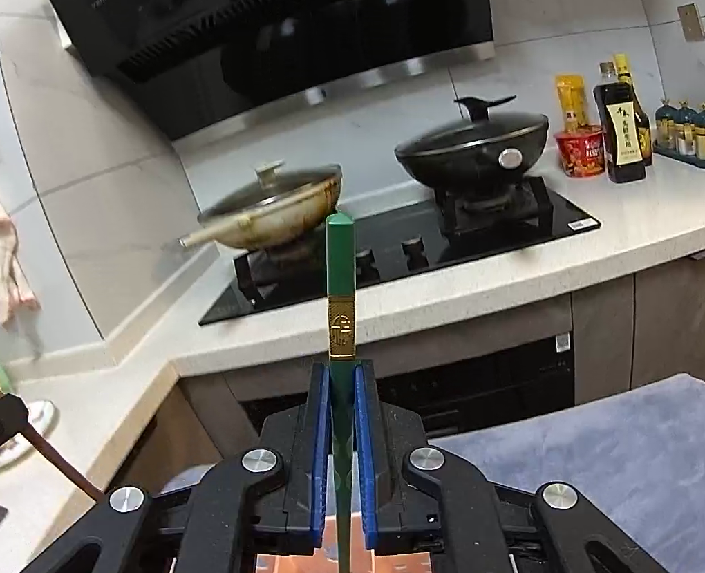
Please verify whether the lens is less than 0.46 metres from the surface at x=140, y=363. no
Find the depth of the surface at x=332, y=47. That's 0.895 metres.
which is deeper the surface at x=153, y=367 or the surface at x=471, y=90 The surface at x=471, y=90 is farther.
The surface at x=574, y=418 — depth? Roughly 0.397 metres.
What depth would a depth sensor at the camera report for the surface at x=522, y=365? Around 0.662 metres.
